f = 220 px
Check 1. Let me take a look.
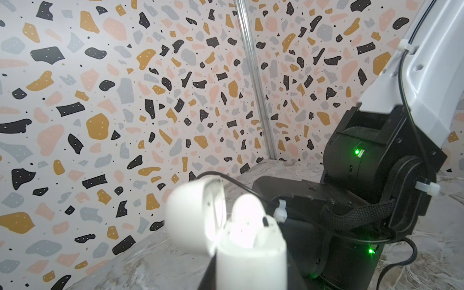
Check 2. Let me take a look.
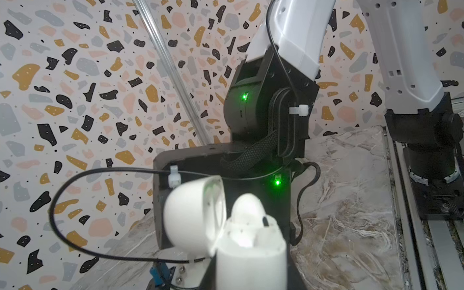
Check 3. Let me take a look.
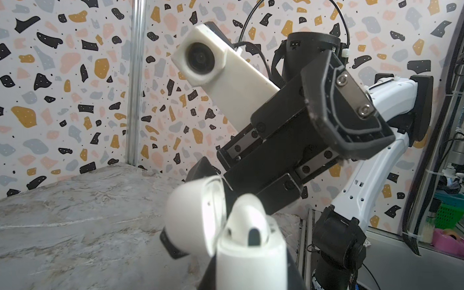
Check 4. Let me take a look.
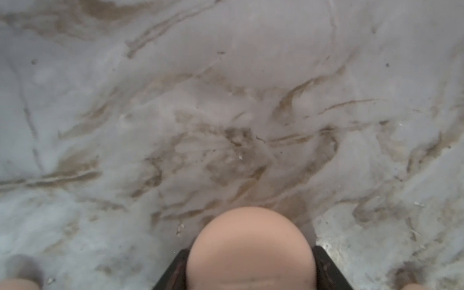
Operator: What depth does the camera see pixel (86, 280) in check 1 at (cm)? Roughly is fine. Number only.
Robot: 58
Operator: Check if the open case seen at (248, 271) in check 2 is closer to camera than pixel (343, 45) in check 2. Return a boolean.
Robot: True
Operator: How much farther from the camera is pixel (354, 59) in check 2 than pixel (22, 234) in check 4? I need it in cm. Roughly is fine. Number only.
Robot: 53
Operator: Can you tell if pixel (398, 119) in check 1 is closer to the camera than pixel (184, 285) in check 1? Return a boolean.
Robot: True
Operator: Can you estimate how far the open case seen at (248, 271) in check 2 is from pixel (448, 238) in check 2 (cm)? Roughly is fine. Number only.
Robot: 39
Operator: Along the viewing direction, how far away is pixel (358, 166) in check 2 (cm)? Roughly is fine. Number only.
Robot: 50
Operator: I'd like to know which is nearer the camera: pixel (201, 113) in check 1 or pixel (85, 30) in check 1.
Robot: pixel (85, 30) in check 1
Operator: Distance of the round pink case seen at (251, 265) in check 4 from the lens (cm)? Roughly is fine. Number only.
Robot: 8
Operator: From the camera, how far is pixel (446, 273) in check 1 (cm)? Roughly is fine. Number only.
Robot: 33
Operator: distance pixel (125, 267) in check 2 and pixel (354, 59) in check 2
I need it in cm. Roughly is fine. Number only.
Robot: 82
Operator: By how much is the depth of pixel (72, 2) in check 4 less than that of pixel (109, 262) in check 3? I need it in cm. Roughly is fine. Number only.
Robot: 36
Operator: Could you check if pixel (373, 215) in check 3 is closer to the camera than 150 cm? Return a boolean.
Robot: True
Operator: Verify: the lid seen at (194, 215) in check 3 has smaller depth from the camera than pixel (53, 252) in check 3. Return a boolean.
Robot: True
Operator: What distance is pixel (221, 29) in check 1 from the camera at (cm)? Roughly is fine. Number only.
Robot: 86
